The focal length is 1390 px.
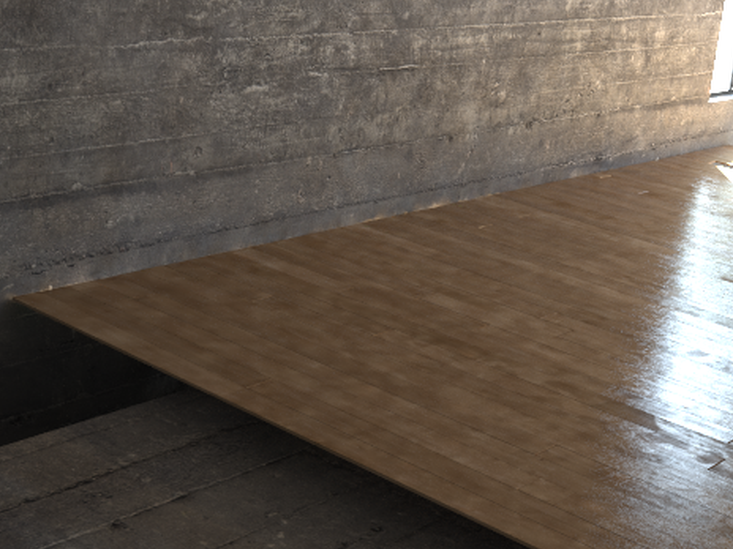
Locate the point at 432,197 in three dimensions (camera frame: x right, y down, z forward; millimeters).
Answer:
(216, -252, 4566)

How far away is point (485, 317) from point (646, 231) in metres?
1.19

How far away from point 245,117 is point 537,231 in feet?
3.66

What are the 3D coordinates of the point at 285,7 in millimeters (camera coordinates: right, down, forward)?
(-224, -736, 3800)

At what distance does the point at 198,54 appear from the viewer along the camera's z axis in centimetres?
361

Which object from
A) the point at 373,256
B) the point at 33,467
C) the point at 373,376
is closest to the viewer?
the point at 33,467

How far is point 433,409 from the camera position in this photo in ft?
9.83

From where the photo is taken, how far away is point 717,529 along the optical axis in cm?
260

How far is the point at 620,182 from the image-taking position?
5214 millimetres

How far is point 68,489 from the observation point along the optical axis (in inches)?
105

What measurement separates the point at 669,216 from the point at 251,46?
1.75 meters

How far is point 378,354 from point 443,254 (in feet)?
2.85

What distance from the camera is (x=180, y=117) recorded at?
143 inches

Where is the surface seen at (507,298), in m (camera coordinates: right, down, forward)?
(0.38, 0.06, 3.75)

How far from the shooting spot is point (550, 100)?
4.94m

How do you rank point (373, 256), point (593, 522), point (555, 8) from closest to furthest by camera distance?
point (593, 522)
point (373, 256)
point (555, 8)

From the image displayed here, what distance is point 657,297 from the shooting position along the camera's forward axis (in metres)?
3.90

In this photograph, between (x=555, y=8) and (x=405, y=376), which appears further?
(x=555, y=8)

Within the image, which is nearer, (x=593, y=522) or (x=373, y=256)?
(x=593, y=522)

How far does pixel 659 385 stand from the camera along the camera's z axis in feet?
10.7

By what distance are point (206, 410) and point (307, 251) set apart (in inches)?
39.0

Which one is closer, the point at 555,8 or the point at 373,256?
the point at 373,256

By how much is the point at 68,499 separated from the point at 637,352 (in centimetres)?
148
